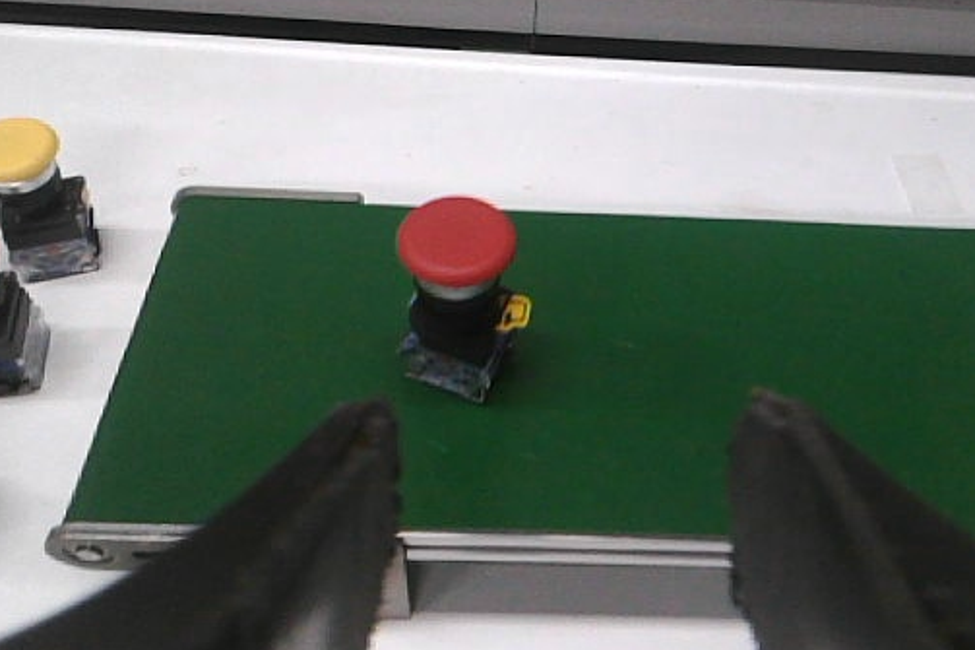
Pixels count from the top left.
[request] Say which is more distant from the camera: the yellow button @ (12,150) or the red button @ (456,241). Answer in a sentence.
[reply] Looking at the yellow button @ (12,150) and the red button @ (456,241), the one further back is the yellow button.
